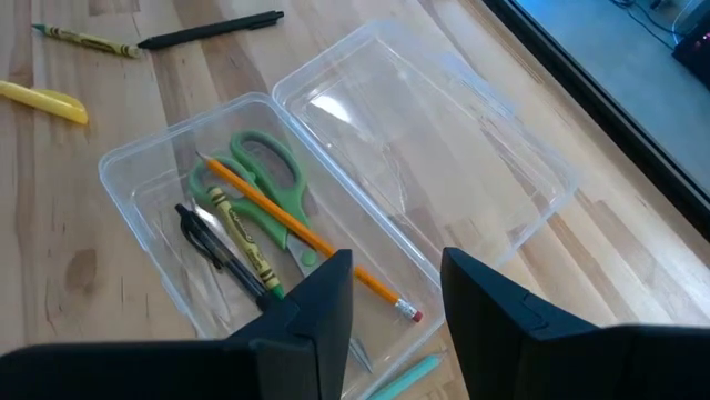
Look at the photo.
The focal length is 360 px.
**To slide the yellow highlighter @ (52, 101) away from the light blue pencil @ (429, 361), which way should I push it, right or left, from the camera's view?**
Left

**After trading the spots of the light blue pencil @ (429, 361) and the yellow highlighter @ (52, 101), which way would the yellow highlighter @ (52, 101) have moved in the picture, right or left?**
Right

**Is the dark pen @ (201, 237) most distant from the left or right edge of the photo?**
Right

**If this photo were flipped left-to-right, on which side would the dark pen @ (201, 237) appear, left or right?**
Right

